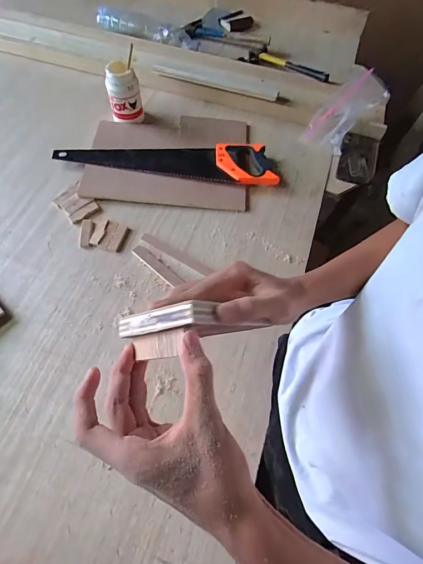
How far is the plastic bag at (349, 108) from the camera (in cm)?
87.5
